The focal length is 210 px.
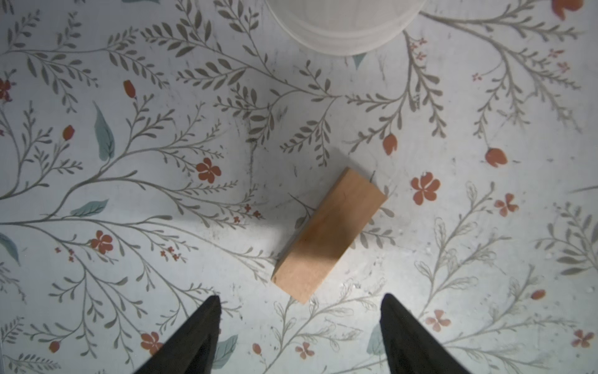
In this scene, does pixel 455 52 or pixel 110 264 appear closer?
pixel 455 52

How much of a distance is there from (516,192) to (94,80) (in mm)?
248

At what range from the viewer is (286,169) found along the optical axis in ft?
0.404

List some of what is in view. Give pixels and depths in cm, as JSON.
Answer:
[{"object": "single tan block", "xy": [330, 235], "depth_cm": 11.4}]

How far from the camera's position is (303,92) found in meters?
0.116

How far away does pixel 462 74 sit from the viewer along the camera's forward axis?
0.108m

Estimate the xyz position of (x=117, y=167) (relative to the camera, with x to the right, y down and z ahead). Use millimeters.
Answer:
(-114, -11, 131)

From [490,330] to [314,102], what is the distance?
0.165 meters

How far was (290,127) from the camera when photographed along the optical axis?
119mm

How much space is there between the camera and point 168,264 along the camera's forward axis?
0.454ft

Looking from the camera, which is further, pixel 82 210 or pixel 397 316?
pixel 82 210

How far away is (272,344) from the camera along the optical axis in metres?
0.141

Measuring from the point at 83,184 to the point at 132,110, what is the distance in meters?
0.058

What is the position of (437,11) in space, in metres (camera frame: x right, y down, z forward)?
(0.069, -0.081, 0.105)

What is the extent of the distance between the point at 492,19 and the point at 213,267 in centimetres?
19.9

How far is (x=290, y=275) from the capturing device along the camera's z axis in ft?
0.390

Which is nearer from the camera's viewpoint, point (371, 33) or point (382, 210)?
point (371, 33)

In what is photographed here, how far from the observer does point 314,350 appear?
5.45 inches
